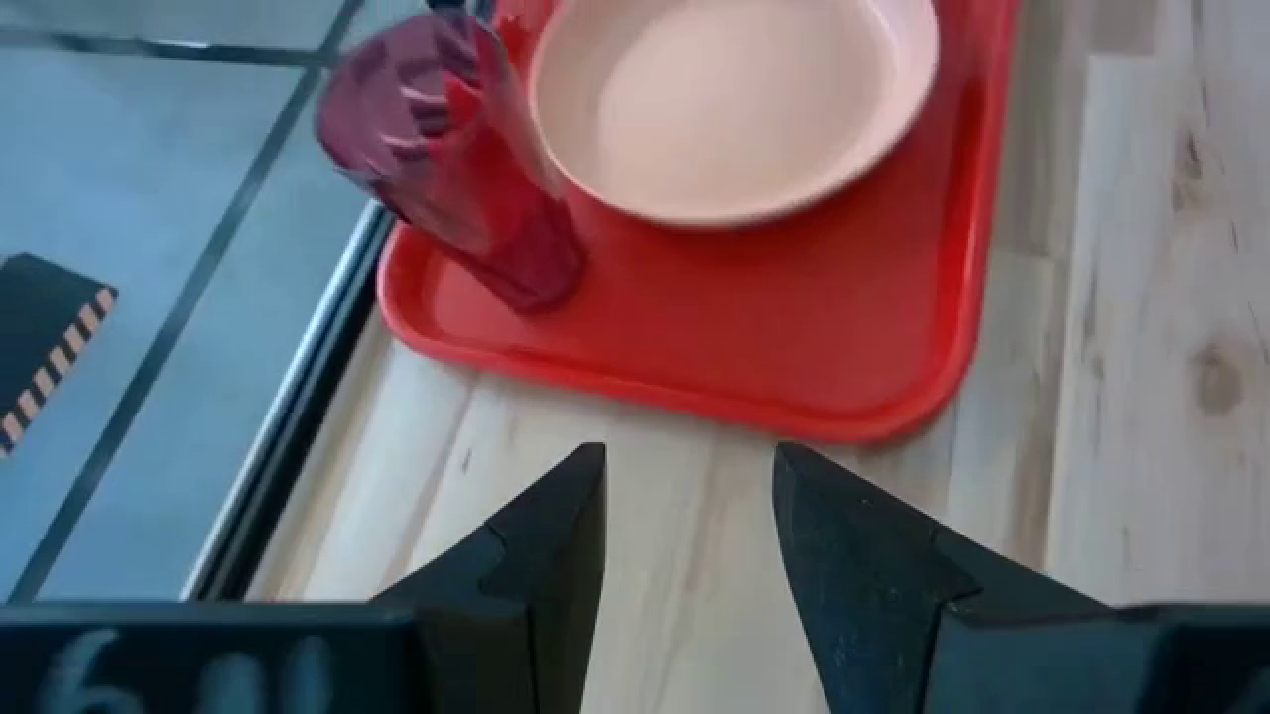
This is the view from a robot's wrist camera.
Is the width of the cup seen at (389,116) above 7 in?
No
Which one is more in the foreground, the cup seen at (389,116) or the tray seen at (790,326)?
The cup
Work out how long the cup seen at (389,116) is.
About 5.3 in
